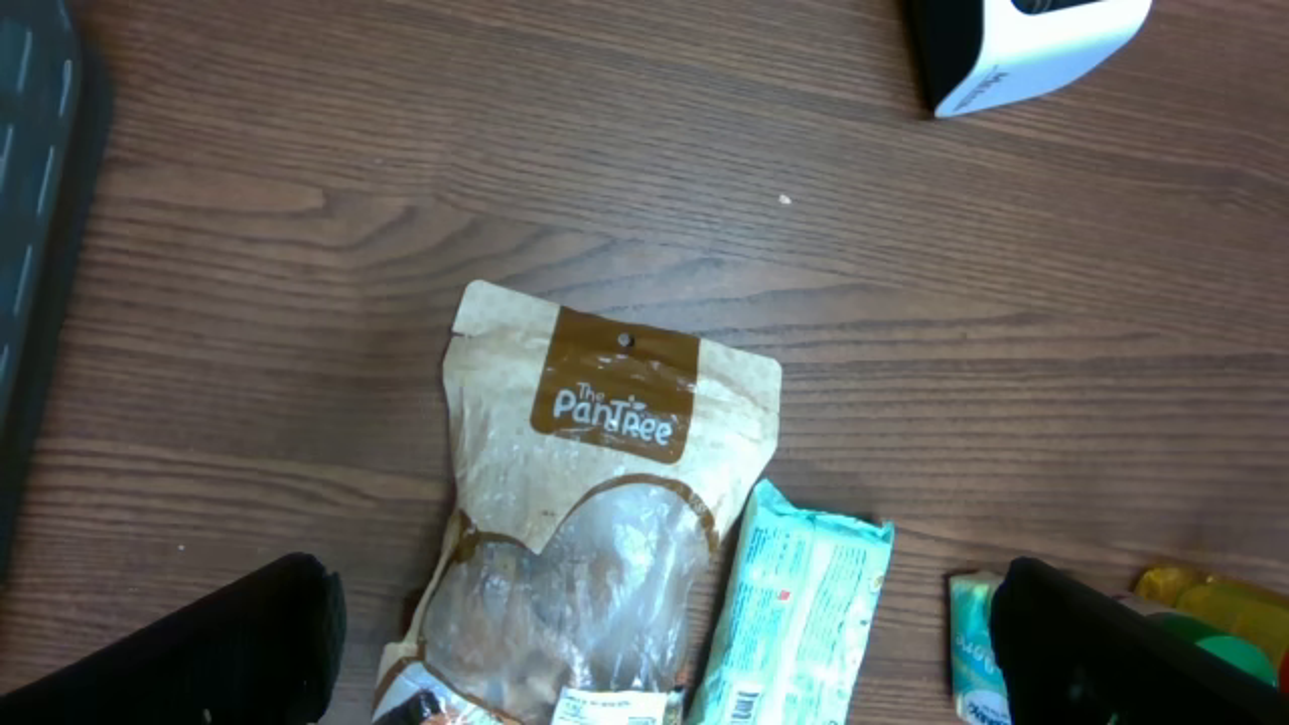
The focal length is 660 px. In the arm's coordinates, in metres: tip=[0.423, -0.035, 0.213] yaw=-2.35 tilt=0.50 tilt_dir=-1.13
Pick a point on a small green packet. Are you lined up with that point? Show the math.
Small green packet: pixel (977, 693)
Where the gripper would land: (562, 447)
Error right in the image ≈ 0.209 m
Error up in the image ≈ -0.128 m
Image right, in the arm's axes = (cos(yaw), sin(yaw)) = (cos(-2.35), sin(-2.35)) = (-0.703, -0.711)
Image up, in the arm's axes = (-sin(yaw), cos(yaw)) = (0.711, -0.703)
Move = error right × image right + error up × image up = 0.209 × (-0.703, -0.711) + (-0.128) × (0.711, -0.703) = (-0.238, -0.059) m
New position = tip + move = (0.423, -0.035) + (-0.238, -0.059) = (0.185, -0.094) m
Distance to move = √((-0.238)² + (-0.059)²) = 0.245 m
Lined up (within 0.02 m)? 0.245 ≥ 0.02, so no
